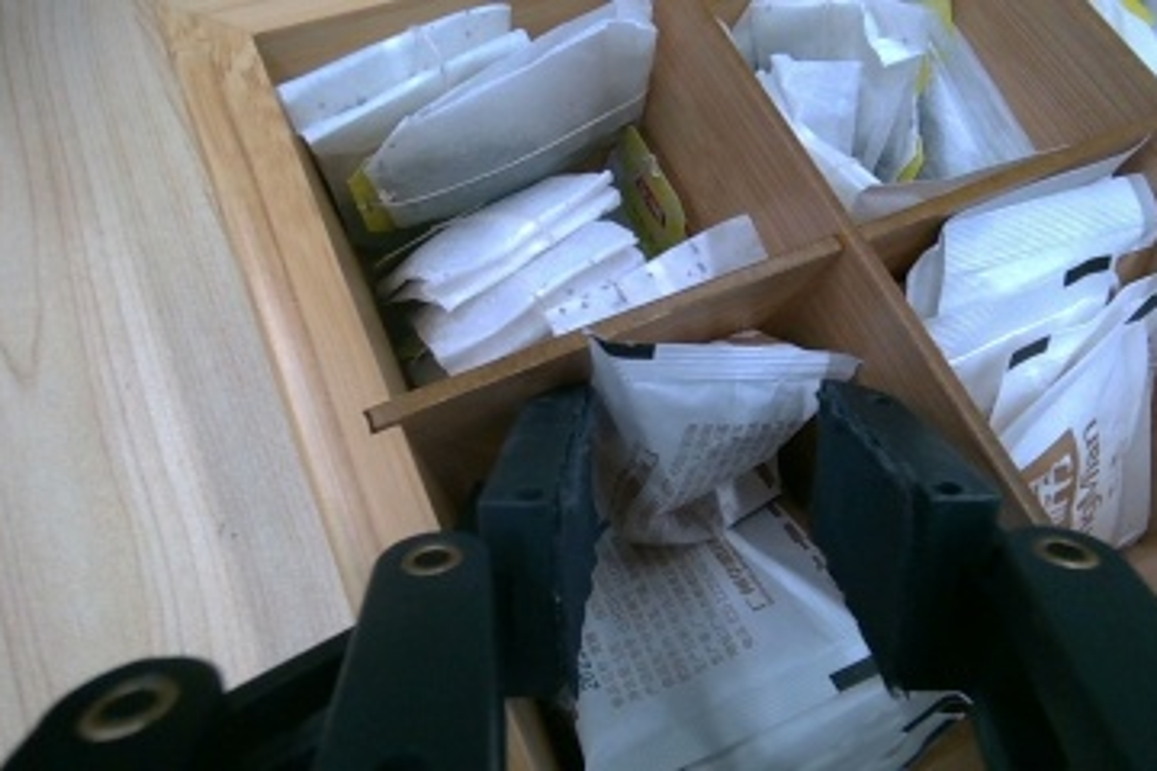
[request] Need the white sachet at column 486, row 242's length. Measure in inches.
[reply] 1.7 inches.
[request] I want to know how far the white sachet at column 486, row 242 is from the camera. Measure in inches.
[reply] 4.7 inches.
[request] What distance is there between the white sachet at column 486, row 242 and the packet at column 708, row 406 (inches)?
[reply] 2.2 inches.
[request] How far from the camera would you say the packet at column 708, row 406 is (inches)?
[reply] 3.5 inches.
